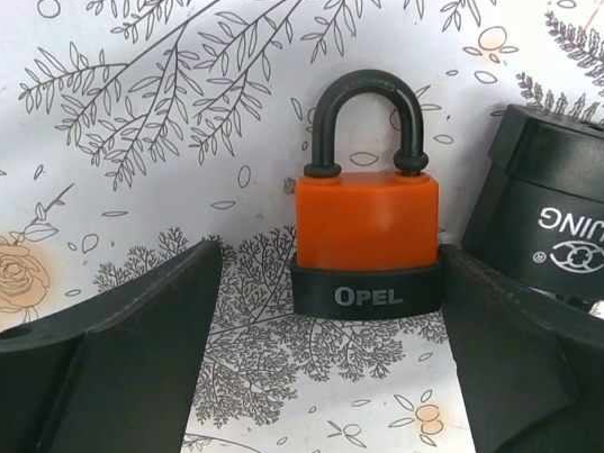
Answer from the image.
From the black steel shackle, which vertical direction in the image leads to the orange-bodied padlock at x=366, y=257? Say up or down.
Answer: Down
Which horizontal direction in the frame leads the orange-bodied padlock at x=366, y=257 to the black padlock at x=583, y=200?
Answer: Right
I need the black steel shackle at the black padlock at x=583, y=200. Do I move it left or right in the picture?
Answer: Right
